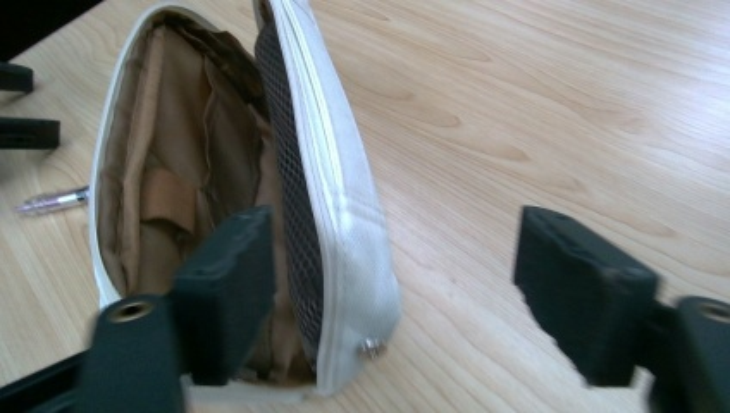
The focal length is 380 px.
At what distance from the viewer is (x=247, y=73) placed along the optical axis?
25.3 cm

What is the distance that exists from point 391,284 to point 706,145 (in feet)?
0.730

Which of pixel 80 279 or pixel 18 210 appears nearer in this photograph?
pixel 80 279

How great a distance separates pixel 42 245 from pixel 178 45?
0.178m

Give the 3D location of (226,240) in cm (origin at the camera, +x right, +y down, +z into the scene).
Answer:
(-2.9, 0.7, 7.9)

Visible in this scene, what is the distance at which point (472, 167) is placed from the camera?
23.5 cm

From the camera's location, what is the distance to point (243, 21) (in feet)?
1.153

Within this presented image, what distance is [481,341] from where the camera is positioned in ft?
0.611

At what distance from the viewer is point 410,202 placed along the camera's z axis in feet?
0.757

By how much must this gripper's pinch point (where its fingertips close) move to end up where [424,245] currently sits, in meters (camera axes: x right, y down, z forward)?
(0.026, 0.016, 0.103)

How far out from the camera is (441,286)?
0.202 metres

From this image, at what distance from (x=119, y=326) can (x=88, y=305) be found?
0.221 metres

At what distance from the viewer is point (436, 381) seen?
181 millimetres

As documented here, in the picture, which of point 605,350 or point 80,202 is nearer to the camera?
point 605,350

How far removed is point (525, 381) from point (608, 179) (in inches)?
4.93

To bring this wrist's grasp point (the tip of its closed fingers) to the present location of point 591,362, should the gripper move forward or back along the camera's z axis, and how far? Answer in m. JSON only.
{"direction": "back", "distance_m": 0.043}

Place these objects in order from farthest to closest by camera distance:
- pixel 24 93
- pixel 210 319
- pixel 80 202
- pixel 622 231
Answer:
pixel 24 93 > pixel 80 202 > pixel 622 231 > pixel 210 319

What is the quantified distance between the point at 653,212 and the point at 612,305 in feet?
0.591

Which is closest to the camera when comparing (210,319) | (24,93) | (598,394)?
(210,319)

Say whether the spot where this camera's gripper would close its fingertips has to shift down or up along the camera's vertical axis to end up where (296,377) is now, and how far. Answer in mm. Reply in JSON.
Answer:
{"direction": "down", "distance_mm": 61}

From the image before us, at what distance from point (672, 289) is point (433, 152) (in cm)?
14.6

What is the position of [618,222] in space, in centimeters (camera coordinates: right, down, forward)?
(14.0, 0.9, 20.3)

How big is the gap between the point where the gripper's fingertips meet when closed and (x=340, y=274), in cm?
2.1

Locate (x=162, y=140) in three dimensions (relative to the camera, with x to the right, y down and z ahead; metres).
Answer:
(-0.088, -0.029, 0.163)

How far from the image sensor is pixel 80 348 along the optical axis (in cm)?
21.9

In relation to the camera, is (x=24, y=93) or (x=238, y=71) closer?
(x=238, y=71)

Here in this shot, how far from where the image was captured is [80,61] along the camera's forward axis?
1.197 feet
